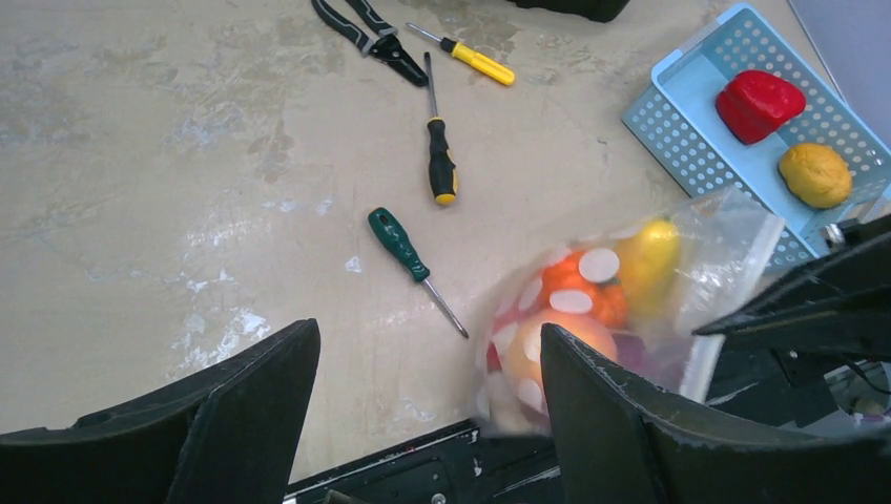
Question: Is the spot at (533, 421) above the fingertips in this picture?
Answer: No.

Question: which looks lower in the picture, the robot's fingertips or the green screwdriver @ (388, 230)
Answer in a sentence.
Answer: The robot's fingertips are lower in the picture.

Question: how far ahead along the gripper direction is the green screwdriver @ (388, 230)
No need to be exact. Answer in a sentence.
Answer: Ignoring sideways offset, the green screwdriver @ (388, 230) is ahead of the fingertips along the gripper's pointing direction by 24cm.

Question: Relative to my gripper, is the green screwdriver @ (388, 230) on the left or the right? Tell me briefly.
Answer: The green screwdriver @ (388, 230) lies to the gripper's left.

